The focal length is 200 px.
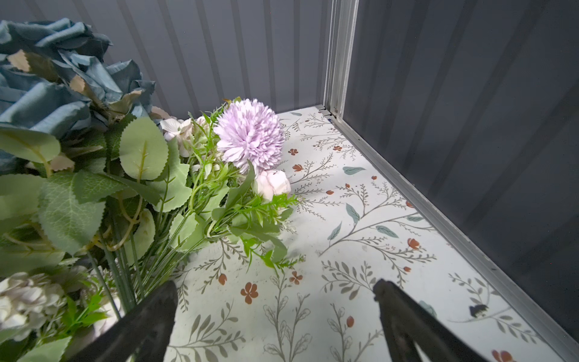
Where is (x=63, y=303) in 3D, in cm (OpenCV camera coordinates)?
(-15.0, 8.3, 14.1)

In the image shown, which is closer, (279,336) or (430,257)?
(279,336)

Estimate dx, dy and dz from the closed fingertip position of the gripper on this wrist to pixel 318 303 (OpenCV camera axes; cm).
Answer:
(3.7, 5.6, 8.8)

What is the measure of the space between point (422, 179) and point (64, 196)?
0.392 meters

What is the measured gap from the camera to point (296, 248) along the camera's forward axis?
0.220m

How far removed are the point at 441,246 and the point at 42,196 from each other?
327mm

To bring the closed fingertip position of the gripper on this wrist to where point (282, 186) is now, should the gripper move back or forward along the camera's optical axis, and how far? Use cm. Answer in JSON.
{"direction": "forward", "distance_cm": 8.0}

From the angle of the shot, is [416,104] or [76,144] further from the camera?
[416,104]

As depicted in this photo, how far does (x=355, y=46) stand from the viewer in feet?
1.286

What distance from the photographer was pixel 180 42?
35.7 centimetres

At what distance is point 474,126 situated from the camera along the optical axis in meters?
0.225

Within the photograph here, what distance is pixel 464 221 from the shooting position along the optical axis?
0.253m

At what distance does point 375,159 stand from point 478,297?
0.186m

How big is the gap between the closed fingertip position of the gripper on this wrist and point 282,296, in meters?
0.108

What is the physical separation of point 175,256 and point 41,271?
9.0 cm

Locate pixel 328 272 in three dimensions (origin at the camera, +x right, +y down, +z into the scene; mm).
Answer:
(49, 89, 199)

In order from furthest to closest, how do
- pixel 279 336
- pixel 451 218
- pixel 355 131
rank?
pixel 355 131 → pixel 451 218 → pixel 279 336

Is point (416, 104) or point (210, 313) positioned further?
point (416, 104)

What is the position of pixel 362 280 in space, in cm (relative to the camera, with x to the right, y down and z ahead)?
(8.0, 9.3, 19.3)

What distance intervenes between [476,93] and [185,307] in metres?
0.360

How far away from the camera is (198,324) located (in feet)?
0.580

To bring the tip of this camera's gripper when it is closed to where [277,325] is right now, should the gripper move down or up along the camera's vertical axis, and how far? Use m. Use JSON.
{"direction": "down", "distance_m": 0.068}

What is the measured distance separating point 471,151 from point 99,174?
13.89 inches

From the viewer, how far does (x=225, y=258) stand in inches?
8.56

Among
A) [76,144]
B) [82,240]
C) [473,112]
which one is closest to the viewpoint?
[82,240]

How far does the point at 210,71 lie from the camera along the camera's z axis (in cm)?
39.9

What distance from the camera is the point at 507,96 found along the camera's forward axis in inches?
7.57
